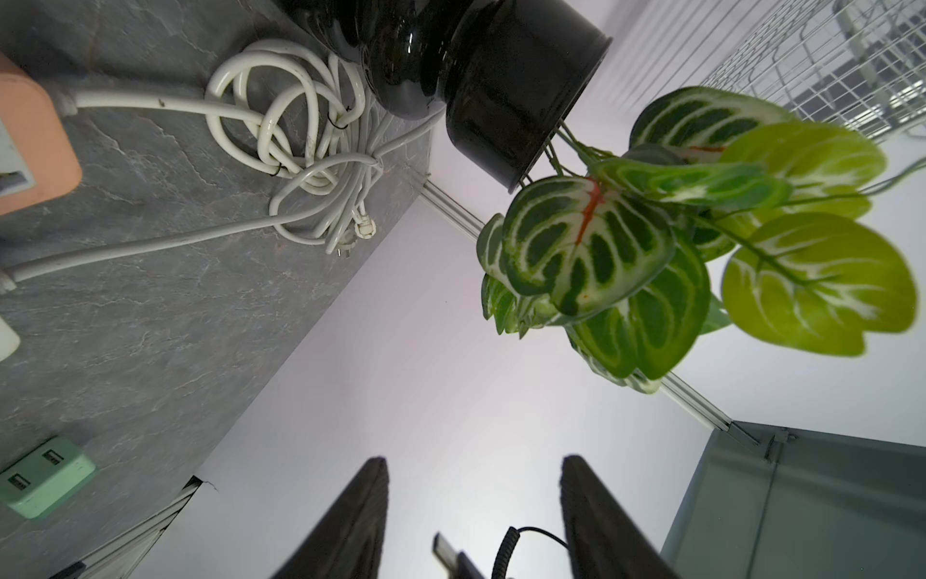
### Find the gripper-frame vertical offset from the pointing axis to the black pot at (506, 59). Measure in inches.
up 4.3 inches

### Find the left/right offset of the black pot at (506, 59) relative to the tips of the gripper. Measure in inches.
right 0.7 inches

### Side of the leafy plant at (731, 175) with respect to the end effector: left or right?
right

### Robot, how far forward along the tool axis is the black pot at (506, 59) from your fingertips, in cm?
approximately 11.9 centimetres

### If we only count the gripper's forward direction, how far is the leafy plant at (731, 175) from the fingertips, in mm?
approximately 22 millimetres

